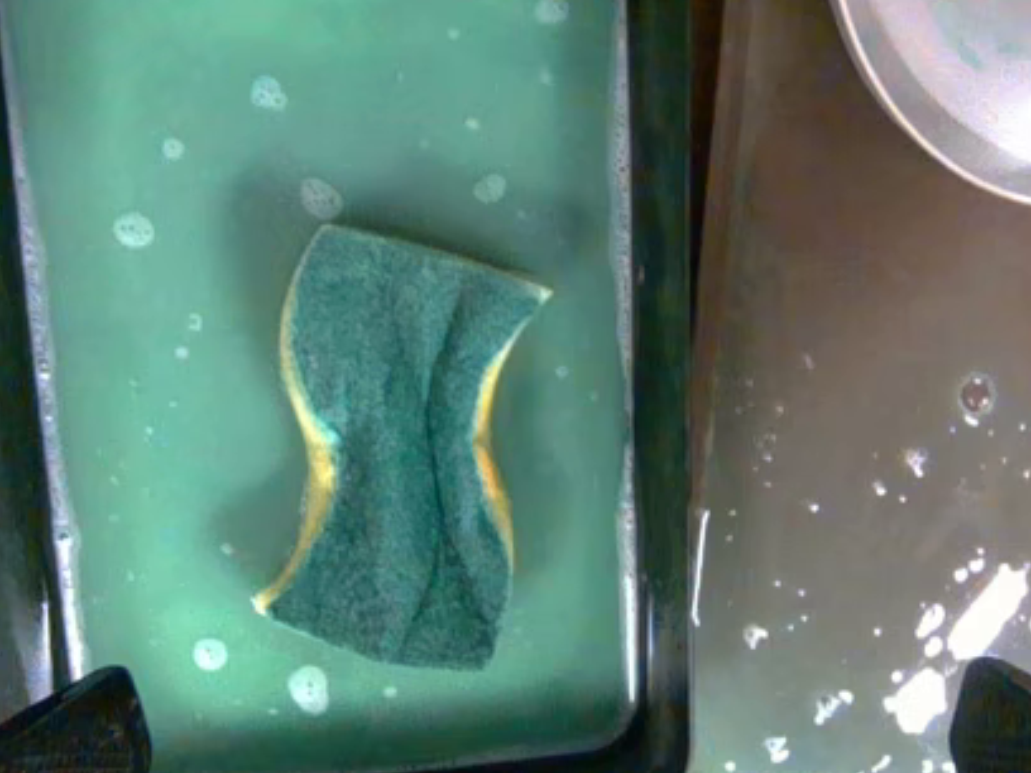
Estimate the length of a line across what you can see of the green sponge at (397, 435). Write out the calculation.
Actual size ≈ 11.8 cm
Endpoints: (368, 654), (423, 248)
Apparent size = √((423 - 368)² + (654 - 248)²) = 410 px
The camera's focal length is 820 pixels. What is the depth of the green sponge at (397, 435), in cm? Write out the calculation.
Distance from the camera = focal length × actual size / apparent size = 820 × 11.8 / 410 = 23.6 cm
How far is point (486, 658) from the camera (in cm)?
25.0
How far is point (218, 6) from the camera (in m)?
0.227
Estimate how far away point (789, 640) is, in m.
0.285
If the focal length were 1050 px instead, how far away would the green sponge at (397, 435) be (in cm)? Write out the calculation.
Distance from the camera = focal length × actual size / apparent size = 1050 × 11.8 / 410 = 30.2 cm
